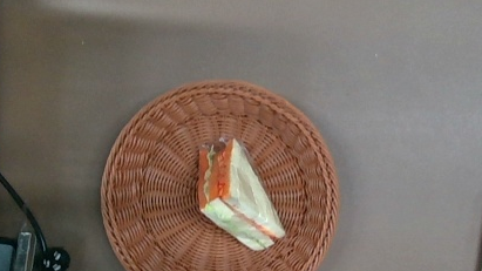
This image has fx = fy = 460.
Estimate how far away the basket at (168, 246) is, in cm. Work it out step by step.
Real size: about 28.9 cm
Edge pixels: (101, 198), (338, 198)
Size in the image = 338 - 101 = 237 px
Depth = focal length * real size / size in the image = 460 * 28.9 / 237 = 56.1 cm
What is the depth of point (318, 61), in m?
0.592
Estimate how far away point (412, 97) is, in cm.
60.0
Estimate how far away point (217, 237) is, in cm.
60.4
